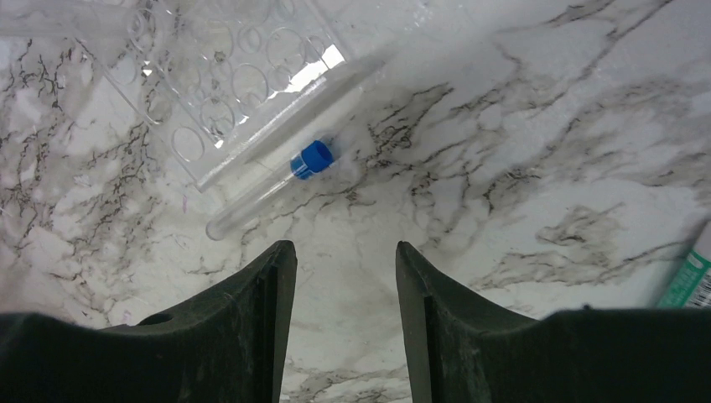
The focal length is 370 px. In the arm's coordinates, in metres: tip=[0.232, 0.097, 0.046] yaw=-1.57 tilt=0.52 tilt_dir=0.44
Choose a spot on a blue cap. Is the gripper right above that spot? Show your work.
Blue cap: pixel (314, 159)
Going straight down, the gripper lands at: (363, 214)
Offset right in the image: about -0.019 m
Offset up in the image: about 0.030 m
Image right, in the arm's axes = (cos(yaw), sin(yaw)) = (cos(-1.57), sin(-1.57)) = (0.001, -1.000)
Image up, in the arm's axes = (-sin(yaw), cos(yaw)) = (1.000, 0.001)
Move = offset right * image right + offset up * image up = -0.019 * (0.001, -1.000) + 0.030 * (1.000, 0.001) = (0.030, 0.019) m
Target = tip + move = (0.232, 0.097) + (0.030, 0.019) = (0.262, 0.116) m
Length of the move = sqrt(0.030^2 + 0.019^2) = 0.036 m
Lined up (within 0.02 m)? 0.036 >= 0.02, so no
